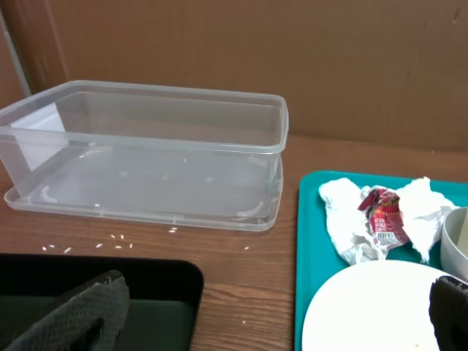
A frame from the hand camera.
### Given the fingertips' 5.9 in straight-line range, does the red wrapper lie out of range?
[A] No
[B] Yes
B

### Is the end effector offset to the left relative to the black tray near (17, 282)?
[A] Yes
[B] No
B

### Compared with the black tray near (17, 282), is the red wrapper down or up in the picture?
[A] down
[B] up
B

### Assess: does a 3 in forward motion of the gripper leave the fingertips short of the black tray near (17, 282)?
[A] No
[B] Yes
B

